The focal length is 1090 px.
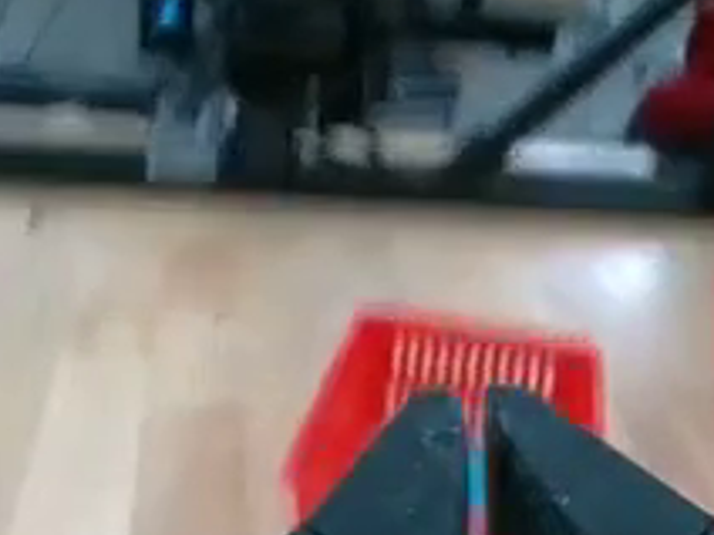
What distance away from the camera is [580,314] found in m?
0.672

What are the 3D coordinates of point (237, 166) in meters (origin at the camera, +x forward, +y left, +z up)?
(0.804, 0.088, 0.075)

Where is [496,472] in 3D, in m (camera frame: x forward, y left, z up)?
(0.095, -0.012, -0.018)

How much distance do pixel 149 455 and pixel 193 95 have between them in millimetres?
403

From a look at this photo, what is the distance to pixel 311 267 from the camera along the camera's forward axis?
0.703 m

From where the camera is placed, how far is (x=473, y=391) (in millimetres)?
510

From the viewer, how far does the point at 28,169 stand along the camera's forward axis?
2.554ft

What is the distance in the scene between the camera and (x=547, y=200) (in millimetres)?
827

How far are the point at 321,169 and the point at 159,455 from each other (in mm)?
361

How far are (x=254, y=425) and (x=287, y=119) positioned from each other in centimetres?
33.1

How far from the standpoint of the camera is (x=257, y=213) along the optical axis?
2.553ft

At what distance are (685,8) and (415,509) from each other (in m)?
0.774

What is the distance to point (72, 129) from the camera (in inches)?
33.63

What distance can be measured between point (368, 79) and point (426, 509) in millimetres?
713

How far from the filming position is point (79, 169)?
0.781 meters

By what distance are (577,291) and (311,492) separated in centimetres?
34.8

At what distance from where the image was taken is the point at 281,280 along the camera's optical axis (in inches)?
26.61

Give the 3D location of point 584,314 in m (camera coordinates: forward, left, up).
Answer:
(0.673, -0.140, -0.029)
